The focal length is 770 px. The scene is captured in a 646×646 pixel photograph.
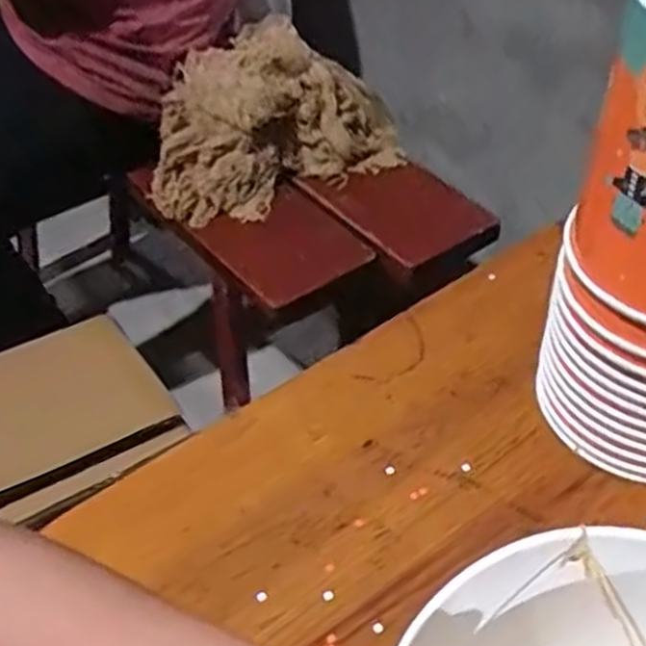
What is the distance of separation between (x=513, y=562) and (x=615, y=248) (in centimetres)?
18.5

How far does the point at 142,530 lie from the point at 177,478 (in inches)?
1.70

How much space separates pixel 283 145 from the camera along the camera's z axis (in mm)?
1107

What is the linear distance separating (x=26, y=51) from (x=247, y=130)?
28.7 centimetres

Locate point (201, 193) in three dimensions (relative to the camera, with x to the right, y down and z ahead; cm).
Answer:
(-15.5, -16.5, 109.1)

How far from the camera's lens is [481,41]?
118.2cm

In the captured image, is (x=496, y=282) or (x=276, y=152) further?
(x=276, y=152)

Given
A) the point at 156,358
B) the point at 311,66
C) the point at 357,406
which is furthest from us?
the point at 156,358

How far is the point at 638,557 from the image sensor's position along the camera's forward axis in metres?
0.281

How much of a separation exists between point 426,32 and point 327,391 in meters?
0.824

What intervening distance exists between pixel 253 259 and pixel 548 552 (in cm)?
85.3

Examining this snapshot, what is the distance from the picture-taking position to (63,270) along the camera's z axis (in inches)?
73.88

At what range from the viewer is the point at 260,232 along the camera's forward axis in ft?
3.586

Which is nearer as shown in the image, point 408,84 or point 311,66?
point 311,66

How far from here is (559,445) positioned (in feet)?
1.588

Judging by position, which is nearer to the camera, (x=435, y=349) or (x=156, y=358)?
(x=435, y=349)

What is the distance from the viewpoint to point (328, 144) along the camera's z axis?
3.696ft

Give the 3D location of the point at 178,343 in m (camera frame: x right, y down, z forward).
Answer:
(-0.290, 0.049, 1.644)

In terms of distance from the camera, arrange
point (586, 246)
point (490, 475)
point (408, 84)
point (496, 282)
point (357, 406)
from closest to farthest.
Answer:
point (586, 246) → point (490, 475) → point (357, 406) → point (496, 282) → point (408, 84)

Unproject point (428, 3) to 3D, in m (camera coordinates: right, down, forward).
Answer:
(0.159, -0.453, 1.177)

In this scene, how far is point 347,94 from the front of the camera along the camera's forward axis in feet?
3.667

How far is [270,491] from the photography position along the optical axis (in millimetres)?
477

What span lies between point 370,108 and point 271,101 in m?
0.168
